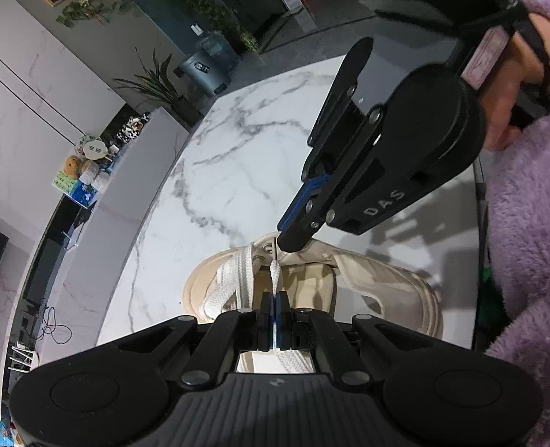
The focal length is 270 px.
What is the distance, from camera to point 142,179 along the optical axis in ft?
4.934

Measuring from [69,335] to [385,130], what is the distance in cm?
160.9

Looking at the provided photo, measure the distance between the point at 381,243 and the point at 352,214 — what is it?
15.4cm

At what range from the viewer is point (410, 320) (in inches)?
5.41

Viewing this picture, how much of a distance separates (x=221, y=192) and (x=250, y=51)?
7.936 feet

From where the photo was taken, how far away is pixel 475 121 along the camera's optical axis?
65 millimetres

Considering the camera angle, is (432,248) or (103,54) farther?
(103,54)

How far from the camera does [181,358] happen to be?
0.073 m

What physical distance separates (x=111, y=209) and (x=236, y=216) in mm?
1290

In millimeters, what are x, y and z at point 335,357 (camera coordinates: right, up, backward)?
(17, -38, -69)

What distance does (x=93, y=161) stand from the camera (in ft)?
4.450

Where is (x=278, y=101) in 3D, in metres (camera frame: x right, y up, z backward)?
(0.007, 0.244, -0.506)

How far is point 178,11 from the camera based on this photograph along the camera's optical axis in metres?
1.821

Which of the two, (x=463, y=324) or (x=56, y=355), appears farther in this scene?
(x=56, y=355)

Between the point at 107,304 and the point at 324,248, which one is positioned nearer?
the point at 324,248

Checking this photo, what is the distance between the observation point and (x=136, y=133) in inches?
59.53

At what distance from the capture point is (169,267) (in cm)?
41.4

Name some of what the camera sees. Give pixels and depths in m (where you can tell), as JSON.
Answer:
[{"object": "beige sneaker", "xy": [384, 282], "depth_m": 0.164}, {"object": "metal eyelet", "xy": [266, 249], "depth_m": 0.196}, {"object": "purple fleece sleeve", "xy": [530, 226]}, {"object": "white marble table", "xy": [239, 154], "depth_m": 0.473}]
